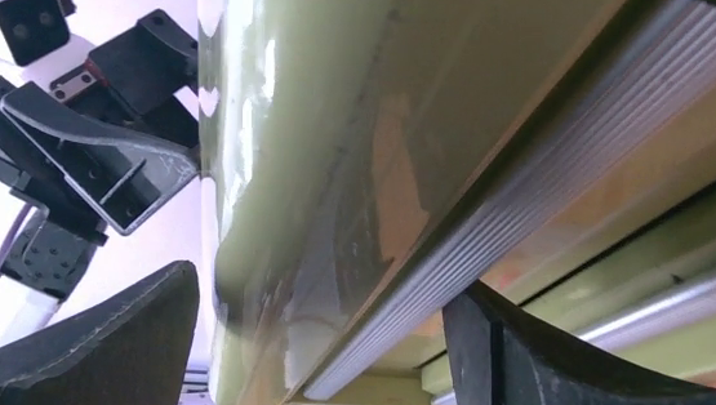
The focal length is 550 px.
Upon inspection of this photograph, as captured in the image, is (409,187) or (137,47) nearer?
(409,187)

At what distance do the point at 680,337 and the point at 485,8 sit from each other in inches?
4.15

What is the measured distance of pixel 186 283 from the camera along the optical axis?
135 mm

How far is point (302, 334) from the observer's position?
5.61 inches

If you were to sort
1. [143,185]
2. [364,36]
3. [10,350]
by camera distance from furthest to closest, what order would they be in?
[143,185] → [10,350] → [364,36]

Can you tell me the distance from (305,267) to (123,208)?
0.23 m

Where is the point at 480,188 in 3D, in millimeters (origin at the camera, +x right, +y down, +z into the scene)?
(20, -2, 89)

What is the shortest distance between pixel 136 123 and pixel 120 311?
273 millimetres

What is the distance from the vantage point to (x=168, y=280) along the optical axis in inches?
4.91

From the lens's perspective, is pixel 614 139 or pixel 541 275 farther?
pixel 541 275

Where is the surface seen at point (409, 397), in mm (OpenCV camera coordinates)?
(24, 90, 256)

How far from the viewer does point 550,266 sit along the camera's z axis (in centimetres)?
14.0

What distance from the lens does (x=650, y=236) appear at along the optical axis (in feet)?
0.40

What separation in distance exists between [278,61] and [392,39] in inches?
0.65

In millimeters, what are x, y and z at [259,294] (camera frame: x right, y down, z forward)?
(-22, 21, 123)

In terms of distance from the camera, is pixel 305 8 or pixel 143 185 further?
pixel 143 185

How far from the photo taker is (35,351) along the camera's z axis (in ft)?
0.27

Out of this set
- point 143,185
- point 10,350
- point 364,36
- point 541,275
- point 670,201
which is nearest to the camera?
point 364,36

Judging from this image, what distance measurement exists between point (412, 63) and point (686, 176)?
69 millimetres

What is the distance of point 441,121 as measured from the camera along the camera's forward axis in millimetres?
73

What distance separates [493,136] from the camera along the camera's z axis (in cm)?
7.6

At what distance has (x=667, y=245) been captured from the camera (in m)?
0.12

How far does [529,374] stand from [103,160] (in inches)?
11.16
